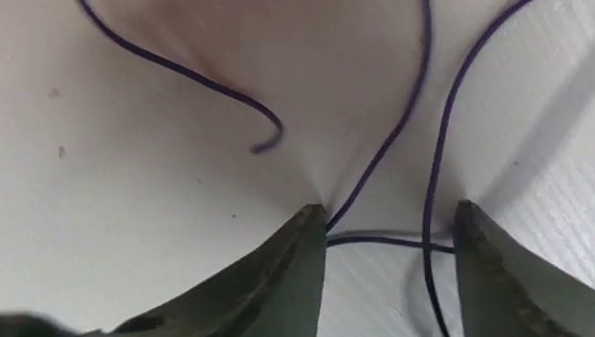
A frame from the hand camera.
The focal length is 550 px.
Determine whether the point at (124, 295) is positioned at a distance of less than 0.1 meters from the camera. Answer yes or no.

no

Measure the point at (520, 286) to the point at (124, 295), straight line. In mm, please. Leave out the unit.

133

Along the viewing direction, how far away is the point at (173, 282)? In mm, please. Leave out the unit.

177

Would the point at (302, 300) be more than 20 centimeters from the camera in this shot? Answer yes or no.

no

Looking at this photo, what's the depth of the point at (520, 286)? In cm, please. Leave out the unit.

8.3

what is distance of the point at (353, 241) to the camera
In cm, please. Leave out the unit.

15.9

